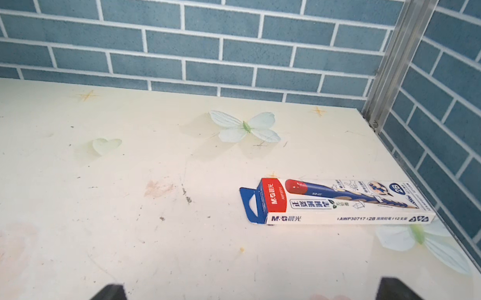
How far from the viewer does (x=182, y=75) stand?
471mm

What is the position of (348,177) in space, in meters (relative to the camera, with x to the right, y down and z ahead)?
(0.138, 0.033, 0.335)

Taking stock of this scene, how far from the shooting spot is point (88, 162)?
0.995 ft

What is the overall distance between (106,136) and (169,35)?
0.193m

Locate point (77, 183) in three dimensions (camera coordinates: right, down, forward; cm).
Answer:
(-17.0, 3.3, 27.8)

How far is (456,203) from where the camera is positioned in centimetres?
35.7

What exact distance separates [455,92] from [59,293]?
50.0 cm

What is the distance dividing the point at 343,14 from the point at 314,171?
0.802 feet

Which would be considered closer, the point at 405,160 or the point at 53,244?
the point at 53,244

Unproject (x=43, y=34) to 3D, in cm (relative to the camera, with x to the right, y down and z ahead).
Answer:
(-31.8, -17.4, 42.5)

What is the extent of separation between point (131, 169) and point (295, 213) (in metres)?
0.189

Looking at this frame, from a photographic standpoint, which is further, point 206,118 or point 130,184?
point 206,118

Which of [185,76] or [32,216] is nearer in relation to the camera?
[32,216]

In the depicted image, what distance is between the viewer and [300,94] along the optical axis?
48.6 cm

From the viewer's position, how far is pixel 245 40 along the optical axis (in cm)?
43.3

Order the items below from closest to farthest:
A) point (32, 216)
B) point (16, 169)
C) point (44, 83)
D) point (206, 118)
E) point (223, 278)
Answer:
point (223, 278) < point (32, 216) < point (16, 169) < point (206, 118) < point (44, 83)

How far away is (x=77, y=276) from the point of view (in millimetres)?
208

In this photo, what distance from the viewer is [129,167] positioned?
30.6 cm

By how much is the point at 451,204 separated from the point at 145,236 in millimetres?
400

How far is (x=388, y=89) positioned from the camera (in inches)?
18.05

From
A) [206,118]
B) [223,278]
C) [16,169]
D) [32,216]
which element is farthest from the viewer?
[206,118]

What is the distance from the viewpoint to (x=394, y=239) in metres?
0.266

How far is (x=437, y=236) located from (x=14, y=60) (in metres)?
0.653
